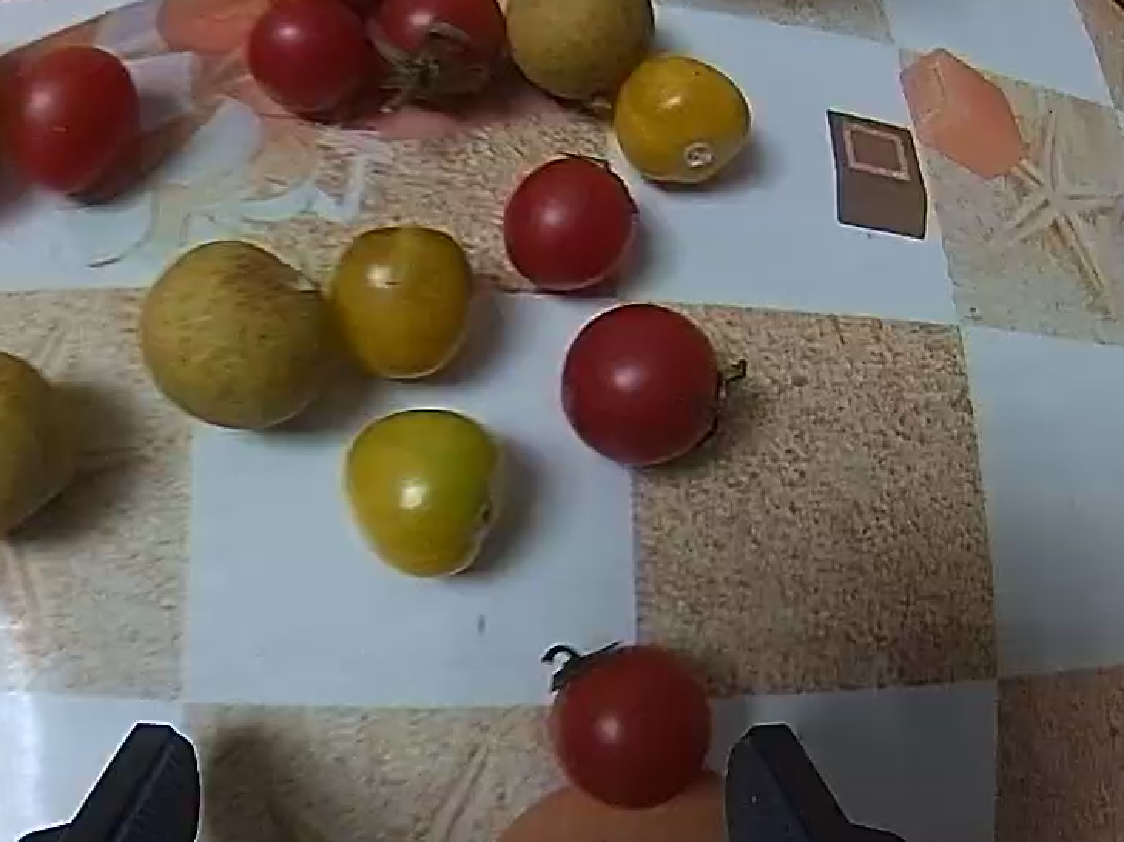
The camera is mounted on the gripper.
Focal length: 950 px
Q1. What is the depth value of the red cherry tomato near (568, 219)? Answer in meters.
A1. About 0.135 m from the camera.

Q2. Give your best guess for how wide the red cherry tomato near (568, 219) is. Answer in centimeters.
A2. Just about 2.0 cm.

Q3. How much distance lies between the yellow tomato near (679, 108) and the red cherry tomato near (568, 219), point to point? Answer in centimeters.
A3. Around 2.8 cm.

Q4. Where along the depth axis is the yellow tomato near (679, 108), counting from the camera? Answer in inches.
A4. 5.5 in.

